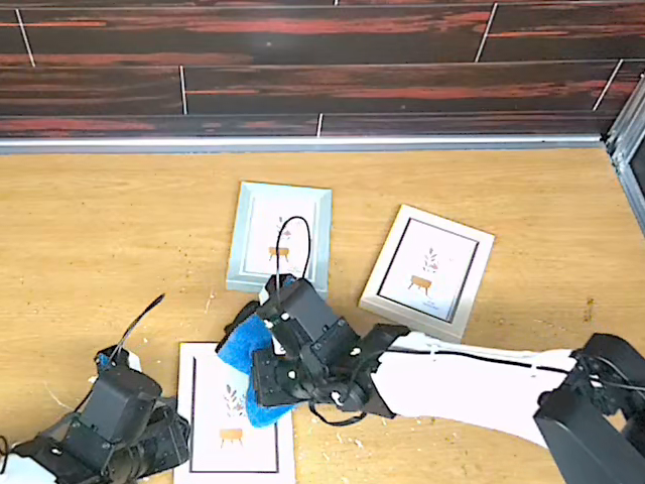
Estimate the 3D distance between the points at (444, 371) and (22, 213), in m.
0.76
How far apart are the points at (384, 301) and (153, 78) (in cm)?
48.8
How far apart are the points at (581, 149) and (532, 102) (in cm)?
12.0
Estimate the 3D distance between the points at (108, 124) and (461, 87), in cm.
57.6
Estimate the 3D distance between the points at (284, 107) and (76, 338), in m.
0.50
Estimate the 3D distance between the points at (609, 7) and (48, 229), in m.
0.88
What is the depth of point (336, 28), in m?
1.07
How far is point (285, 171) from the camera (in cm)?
120.2
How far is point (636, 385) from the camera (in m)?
0.51
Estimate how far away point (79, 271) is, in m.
1.08
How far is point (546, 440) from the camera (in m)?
0.49
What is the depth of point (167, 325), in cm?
101.7
